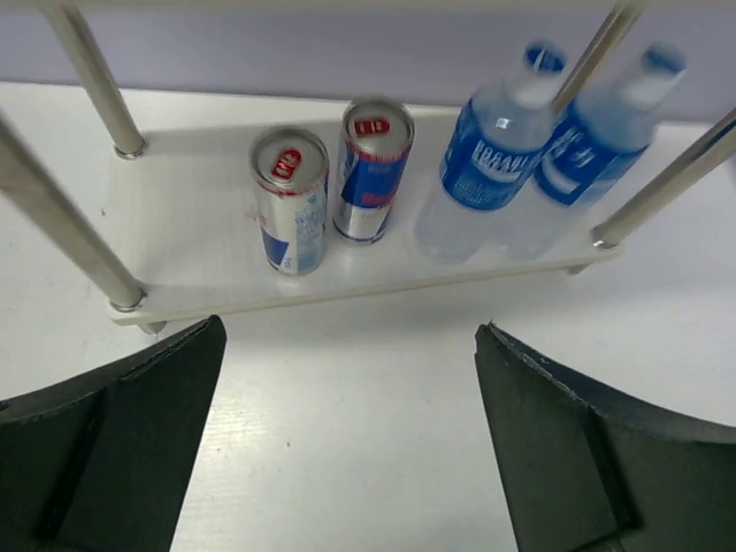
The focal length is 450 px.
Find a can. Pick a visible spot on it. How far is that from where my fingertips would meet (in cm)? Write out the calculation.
Where the fingertips would meet: pixel (348, 332), depth: about 14.9 cm
Can: pixel (290, 166), depth: about 29.3 cm
Ahead = object depth - fingertip depth = 29.3 - 14.9 = 14.4 cm
Right of the fingertips: about -4.4 cm
Down from the fingertips: about -9.1 cm
Straight-line distance = sqrt(ahead^2 + right^2 + down^2) = sqrt(14.4^2 + (-4.4)^2 + (-9.1)^2) = 17.6 cm
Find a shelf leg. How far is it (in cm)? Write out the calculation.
Pixel: (73, 31)
Edges: (83, 85), (109, 71)
Size in pixels = sqrt((109 - 83)^2 + (85 - 71)^2) = 30 px
Real size: about 2.2 cm
Distance = focal length * real size / size in pixels = 450 * 2.2 / 30 = 33.0 cm
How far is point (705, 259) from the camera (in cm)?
55.0
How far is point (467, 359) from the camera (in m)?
0.46
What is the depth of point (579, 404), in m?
0.08
